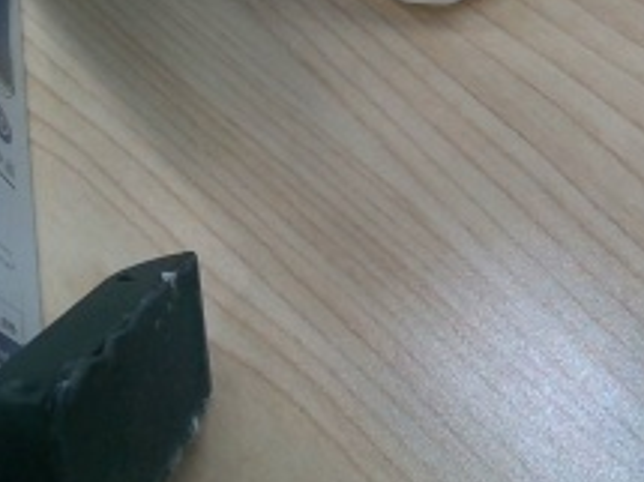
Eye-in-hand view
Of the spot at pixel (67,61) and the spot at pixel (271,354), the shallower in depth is the spot at pixel (271,354).
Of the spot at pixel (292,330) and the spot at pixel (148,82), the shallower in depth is the spot at pixel (292,330).
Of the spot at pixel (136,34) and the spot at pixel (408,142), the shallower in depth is the spot at pixel (408,142).
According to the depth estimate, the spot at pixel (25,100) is 6 inches from the camera.
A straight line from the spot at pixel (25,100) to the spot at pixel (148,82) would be 1 inch long.
